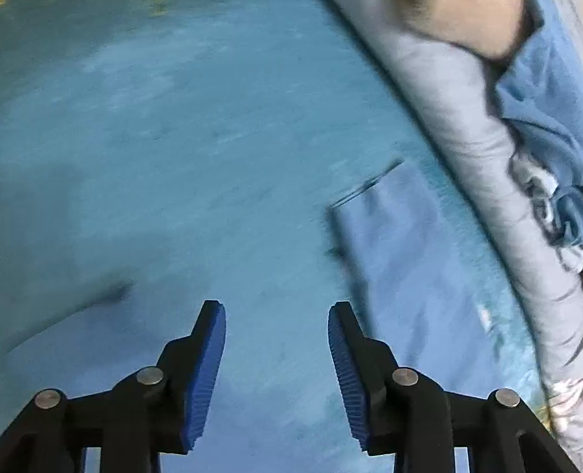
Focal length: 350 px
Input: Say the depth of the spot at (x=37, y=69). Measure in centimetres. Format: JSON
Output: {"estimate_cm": 16}
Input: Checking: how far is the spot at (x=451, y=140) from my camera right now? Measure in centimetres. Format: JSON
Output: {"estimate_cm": 27}
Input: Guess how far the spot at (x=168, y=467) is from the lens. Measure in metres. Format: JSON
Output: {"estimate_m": 0.18}
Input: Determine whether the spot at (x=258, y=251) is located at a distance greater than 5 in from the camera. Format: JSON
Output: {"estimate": true}
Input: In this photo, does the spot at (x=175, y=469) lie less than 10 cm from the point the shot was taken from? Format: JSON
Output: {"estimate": false}
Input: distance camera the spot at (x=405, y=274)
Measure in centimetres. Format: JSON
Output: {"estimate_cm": 26}
